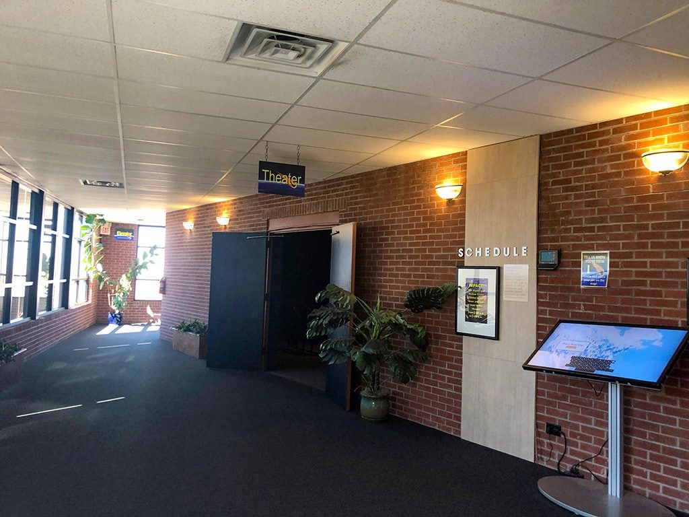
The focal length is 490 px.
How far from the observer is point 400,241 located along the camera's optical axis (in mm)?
5684

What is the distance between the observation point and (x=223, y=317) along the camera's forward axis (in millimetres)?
8328

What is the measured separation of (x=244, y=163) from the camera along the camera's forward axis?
19.8 ft

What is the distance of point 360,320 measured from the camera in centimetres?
573

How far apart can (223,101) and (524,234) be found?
2828 millimetres

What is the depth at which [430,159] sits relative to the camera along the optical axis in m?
5.39

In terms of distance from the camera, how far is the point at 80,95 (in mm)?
3752

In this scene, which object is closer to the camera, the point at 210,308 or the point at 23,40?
the point at 23,40

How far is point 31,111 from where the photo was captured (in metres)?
4.17

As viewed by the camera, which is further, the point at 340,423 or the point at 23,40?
the point at 340,423

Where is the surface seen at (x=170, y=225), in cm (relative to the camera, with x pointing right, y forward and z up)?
(-416, 1160, 78)

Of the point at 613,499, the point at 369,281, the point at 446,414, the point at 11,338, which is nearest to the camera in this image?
the point at 613,499

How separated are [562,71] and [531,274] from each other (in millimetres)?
1874

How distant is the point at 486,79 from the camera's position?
3188 mm

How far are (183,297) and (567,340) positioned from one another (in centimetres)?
877

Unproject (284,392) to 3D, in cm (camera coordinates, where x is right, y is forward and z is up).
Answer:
(-80, 655, -180)

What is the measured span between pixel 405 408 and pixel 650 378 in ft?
9.44

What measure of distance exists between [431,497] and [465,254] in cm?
234

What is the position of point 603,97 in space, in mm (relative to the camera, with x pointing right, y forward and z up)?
(1816, 3406, 1131)

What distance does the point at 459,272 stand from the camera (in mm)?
4953

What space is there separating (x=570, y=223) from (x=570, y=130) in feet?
2.61

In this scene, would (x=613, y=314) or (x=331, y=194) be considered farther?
(x=331, y=194)

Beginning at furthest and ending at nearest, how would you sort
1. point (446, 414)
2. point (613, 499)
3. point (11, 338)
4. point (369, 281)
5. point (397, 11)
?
point (11, 338) → point (369, 281) → point (446, 414) → point (613, 499) → point (397, 11)
